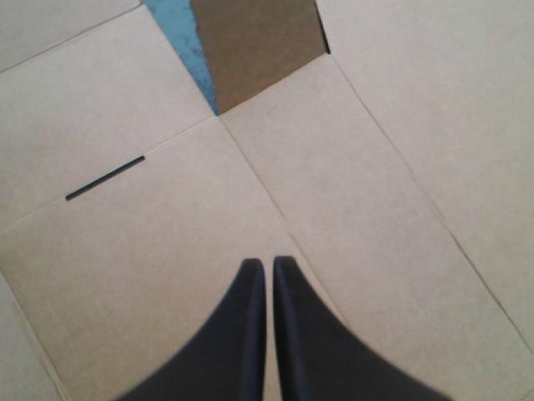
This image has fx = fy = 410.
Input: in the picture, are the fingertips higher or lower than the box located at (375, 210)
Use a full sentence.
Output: In the picture, the fingertips appear lower than the box located at (375, 210).
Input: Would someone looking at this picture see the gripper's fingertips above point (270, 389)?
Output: Yes.
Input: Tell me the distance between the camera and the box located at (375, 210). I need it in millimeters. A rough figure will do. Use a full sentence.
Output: From the viewpoint of this photo, the box located at (375, 210) is 313 mm away.
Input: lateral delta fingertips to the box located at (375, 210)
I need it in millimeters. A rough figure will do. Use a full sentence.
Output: Relative to the jaws, the side-to-side position of the box located at (375, 210) is 85 mm to the right.
